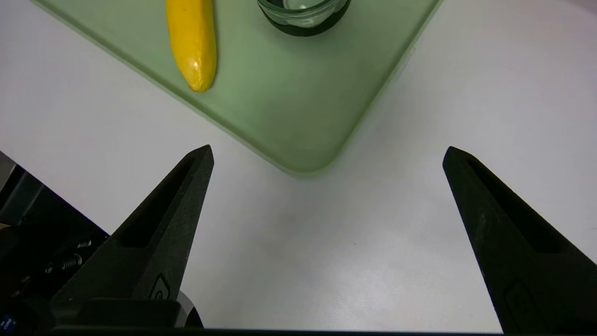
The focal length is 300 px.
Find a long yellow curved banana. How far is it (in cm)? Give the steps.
Pixel: (187, 45)
Opposite edges: (171, 46), (215, 42)
Size in pixels = √((215 − 171)² + (46 − 42)²) = 44 px
Real size ≈ 3.4 cm
Distance = focal length × real size / size in pixels = 300 × 3.4 / 44 = 23.2 cm
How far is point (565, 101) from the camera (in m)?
0.23
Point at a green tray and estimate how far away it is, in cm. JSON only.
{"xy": [289, 98], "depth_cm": 25.6}
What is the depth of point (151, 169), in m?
0.27
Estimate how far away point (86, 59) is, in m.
0.28
